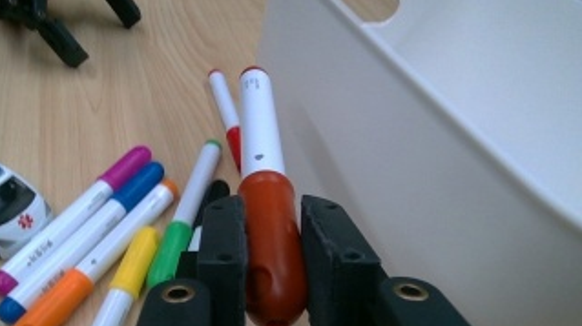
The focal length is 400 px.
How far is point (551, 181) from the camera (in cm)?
26.8
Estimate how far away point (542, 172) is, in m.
0.272
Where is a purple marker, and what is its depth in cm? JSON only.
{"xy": [17, 268], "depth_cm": 21.1}
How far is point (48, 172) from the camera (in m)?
0.276
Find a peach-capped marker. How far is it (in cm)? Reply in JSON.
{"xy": [50, 314], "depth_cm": 19.9}
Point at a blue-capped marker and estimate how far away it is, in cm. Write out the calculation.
Pixel: (97, 226)
Edge pixels: (0, 318), (161, 166)
Size in pixels = sqrt((161 - 0)^2 + (318 - 166)^2) = 221 px
True size ≈ 13.2 cm
Distance = focal length * true size / size in pixels = 400 * 13.2 / 221 = 23.9 cm
